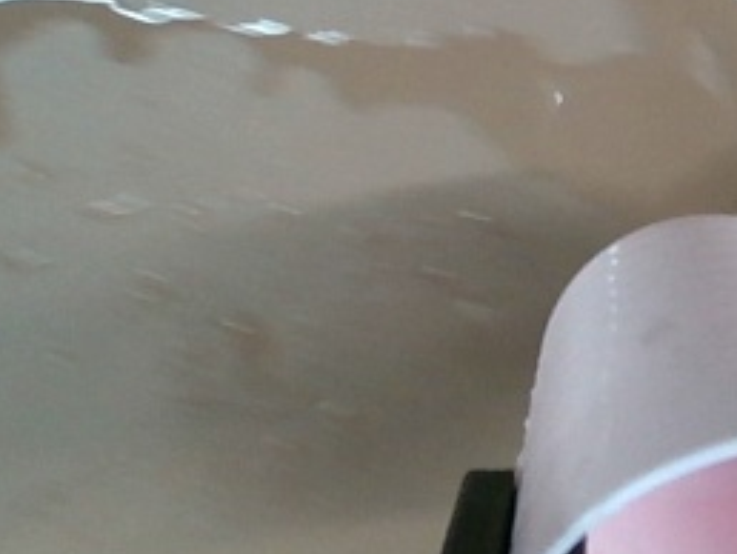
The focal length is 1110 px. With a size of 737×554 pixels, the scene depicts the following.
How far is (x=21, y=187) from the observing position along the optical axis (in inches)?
10.58

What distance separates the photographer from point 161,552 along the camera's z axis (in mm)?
302

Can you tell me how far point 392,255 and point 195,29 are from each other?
67 millimetres

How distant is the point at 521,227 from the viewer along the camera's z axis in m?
0.255

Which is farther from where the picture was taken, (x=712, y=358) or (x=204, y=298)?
(x=204, y=298)

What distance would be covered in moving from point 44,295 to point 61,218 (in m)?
0.020

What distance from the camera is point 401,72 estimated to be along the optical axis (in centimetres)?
24.5

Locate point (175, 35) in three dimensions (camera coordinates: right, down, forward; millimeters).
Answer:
(-41, -53, 250)

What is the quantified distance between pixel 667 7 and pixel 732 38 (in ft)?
0.054

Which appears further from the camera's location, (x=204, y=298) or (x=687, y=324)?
(x=204, y=298)

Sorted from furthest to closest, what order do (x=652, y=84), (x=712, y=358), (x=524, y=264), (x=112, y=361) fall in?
(x=112, y=361) → (x=524, y=264) → (x=652, y=84) → (x=712, y=358)

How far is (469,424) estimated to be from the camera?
276 millimetres

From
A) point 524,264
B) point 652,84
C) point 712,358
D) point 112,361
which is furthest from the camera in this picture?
point 112,361

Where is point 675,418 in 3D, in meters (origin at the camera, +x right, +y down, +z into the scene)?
(0.036, 0.017, 0.129)

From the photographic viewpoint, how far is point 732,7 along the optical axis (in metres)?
0.228

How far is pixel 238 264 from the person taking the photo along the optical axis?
269 mm

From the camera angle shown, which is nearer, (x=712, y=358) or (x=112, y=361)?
(x=712, y=358)

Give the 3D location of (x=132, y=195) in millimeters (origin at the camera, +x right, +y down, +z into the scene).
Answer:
(-52, -19, 266)

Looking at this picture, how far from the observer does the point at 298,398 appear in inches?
11.01

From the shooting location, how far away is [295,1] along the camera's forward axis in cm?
24.3

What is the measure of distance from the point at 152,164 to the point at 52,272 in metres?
0.037

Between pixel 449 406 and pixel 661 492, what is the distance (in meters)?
0.074

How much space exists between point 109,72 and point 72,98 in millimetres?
11
